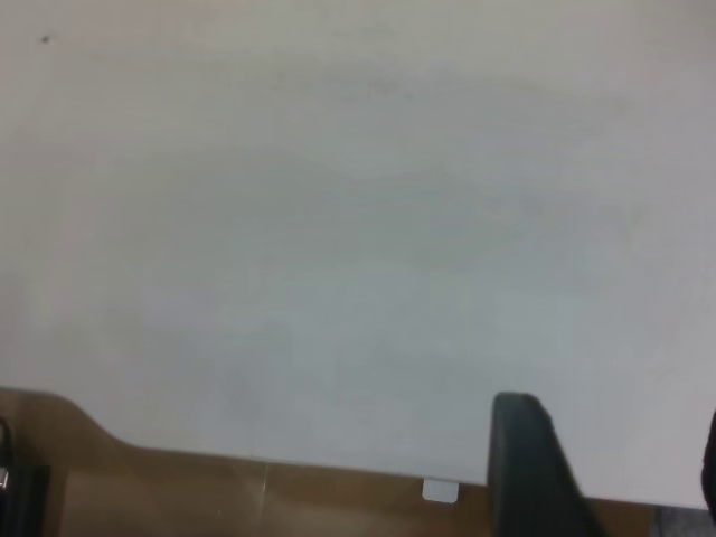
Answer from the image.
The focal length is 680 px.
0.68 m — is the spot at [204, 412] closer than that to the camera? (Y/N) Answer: Y
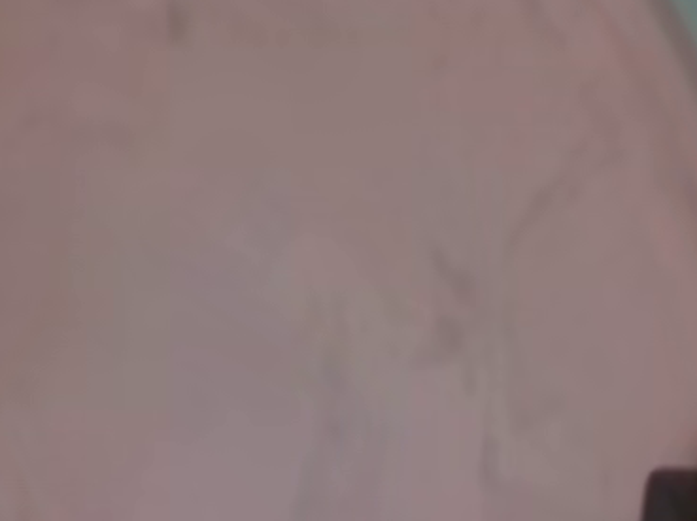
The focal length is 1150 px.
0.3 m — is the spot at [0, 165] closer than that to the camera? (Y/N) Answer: Y
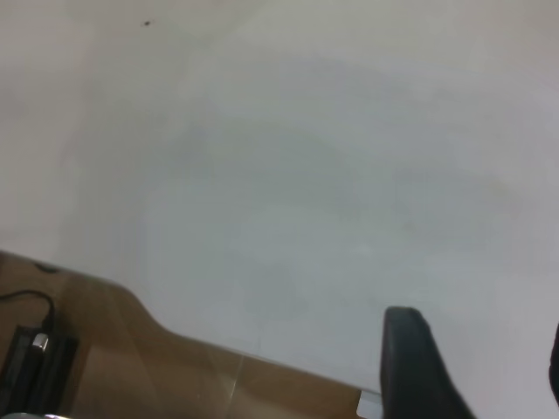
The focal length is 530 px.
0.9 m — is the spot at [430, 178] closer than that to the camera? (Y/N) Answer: Y
